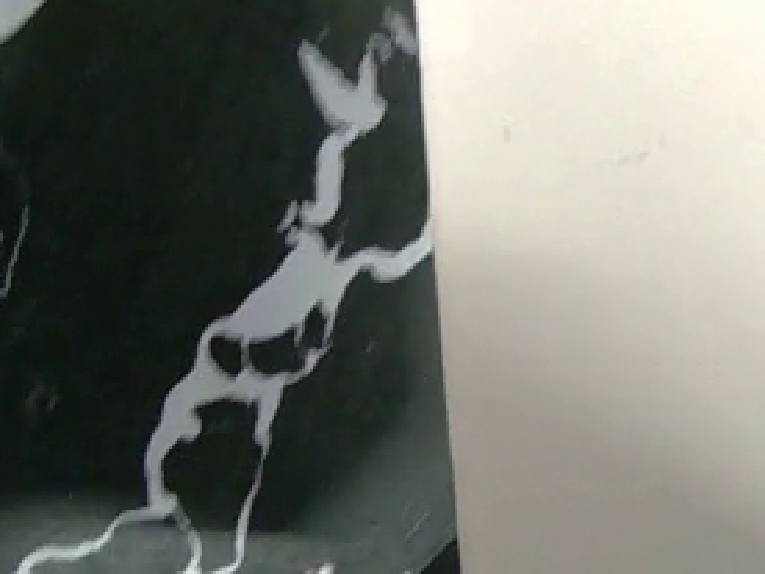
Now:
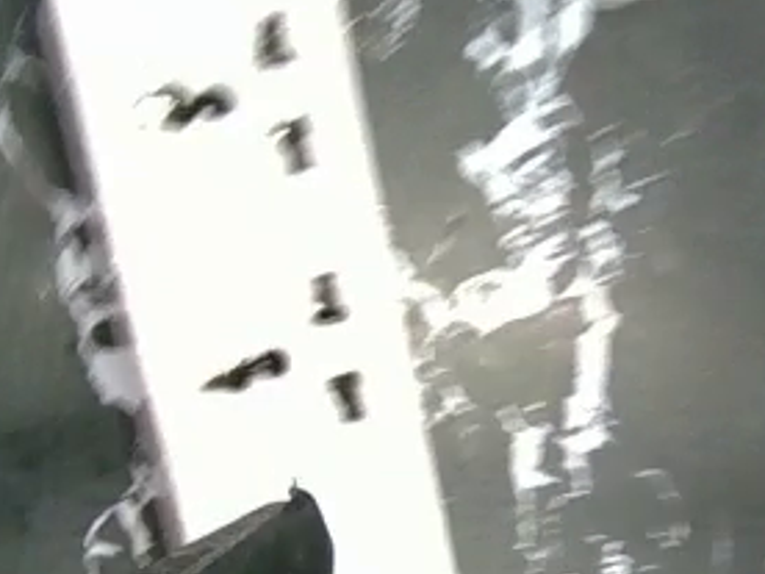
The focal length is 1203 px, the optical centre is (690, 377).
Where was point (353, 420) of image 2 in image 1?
out of view
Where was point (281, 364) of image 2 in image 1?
out of view
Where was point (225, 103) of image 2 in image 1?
out of view
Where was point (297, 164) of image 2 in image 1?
out of view
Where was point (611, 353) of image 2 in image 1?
out of view
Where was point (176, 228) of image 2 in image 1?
out of view
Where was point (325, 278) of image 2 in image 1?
out of view
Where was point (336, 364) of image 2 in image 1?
out of view
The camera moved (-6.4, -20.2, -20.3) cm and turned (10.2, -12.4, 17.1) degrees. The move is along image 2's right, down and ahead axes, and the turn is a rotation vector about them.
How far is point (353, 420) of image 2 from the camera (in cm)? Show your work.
Match in image 1: out of view, so can't triangulate
Depth ≈ 23.8 cm
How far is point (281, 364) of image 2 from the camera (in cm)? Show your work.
Match in image 1: out of view, so can't triangulate
Depth ≈ 23.0 cm
